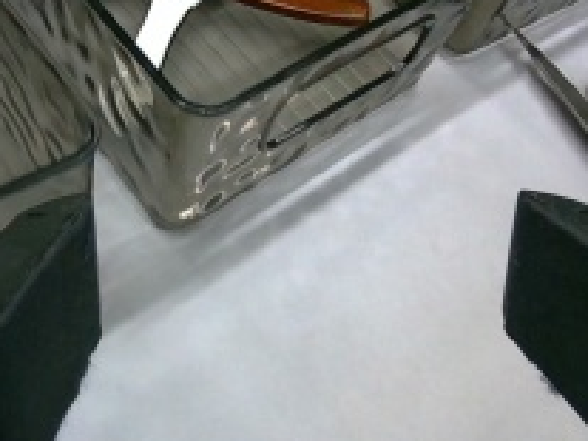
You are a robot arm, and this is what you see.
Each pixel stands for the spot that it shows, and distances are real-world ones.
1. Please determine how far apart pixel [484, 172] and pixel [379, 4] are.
Estimated: 9.6cm.
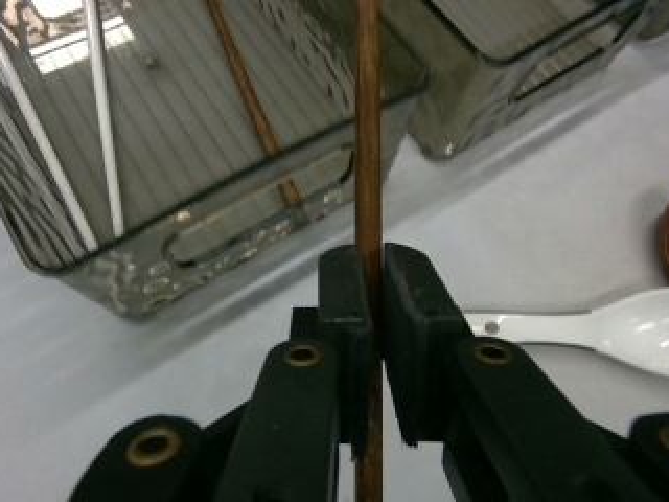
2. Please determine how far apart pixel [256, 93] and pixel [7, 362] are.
Estimated: 17.9cm.
